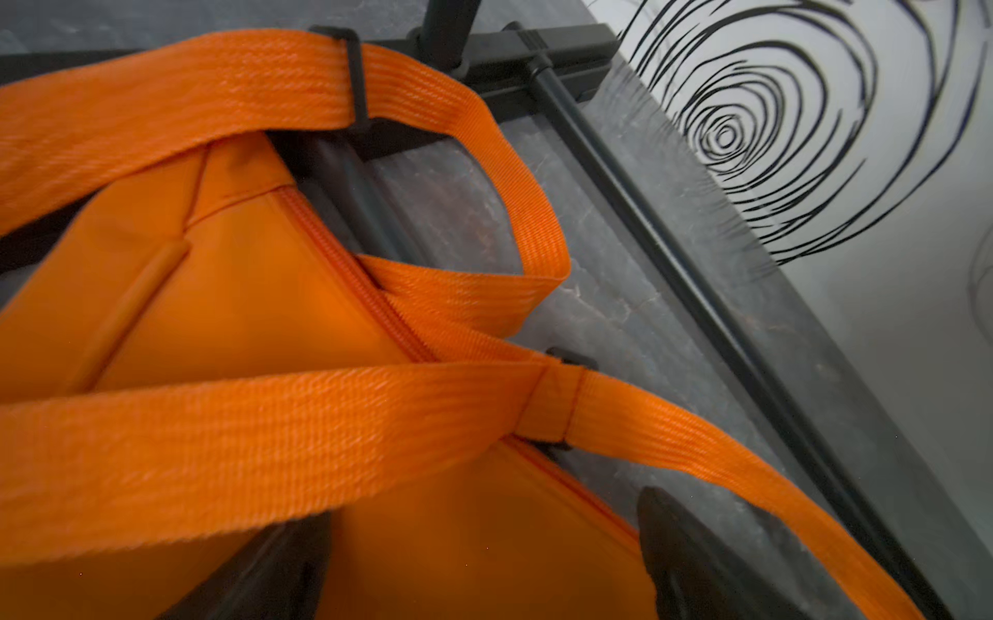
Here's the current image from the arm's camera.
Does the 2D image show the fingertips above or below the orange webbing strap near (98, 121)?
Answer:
below
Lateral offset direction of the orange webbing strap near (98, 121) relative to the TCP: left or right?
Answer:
left
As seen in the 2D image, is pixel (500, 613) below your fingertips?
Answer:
yes
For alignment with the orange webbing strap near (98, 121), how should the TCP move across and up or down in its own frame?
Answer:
left 10.5 centimeters, up 8.8 centimeters
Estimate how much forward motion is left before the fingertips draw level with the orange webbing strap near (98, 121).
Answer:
4.1 centimeters
